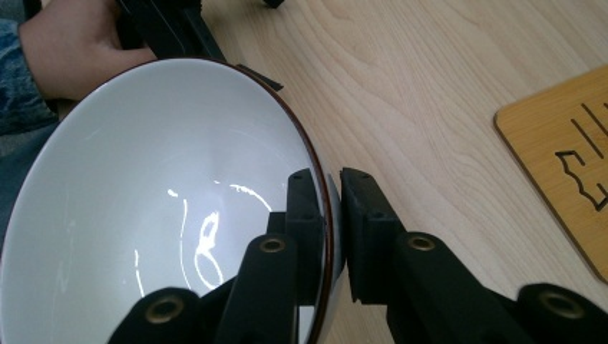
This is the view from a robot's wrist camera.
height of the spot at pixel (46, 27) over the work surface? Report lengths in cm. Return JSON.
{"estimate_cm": 5.4}
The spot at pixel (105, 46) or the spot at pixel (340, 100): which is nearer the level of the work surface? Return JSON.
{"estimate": "spot at pixel (340, 100)"}
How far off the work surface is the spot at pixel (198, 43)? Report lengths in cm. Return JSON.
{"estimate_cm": 6.1}
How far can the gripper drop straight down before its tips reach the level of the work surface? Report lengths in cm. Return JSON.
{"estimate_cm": 11.3}
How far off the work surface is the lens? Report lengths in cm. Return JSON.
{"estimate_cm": 22.2}
